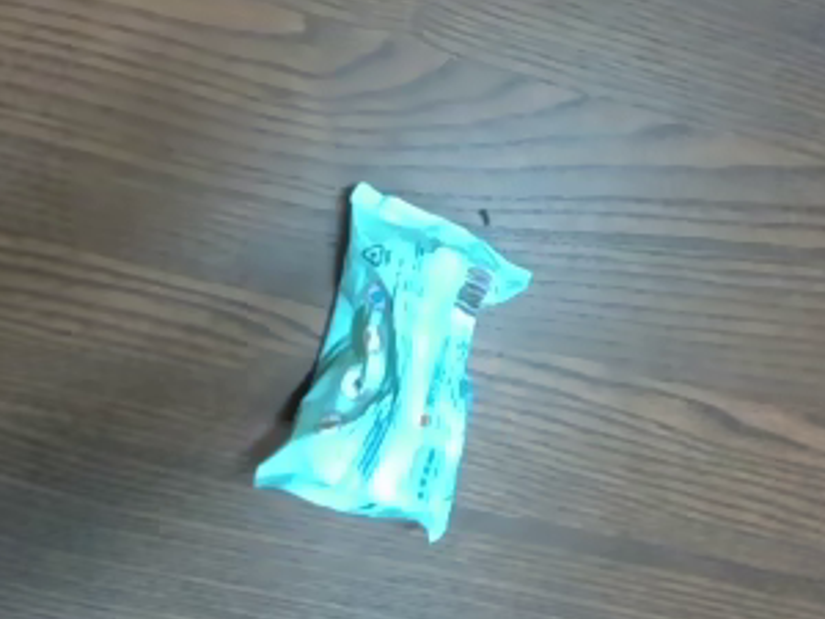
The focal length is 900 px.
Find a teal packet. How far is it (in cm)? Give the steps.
Pixel: (364, 463)
Edge pixels: (348, 509), (446, 220)
Span in the image = sqrt((446 - 348)**2 + (509 - 220)**2) = 305 px
Actual span ~ 12.3 cm
Depth = focal length * actual span / span in the image = 900 * 12.3 / 305 = 36.3 cm
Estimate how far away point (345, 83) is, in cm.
39.2
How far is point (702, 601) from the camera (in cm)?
40.2
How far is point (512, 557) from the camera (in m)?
0.388
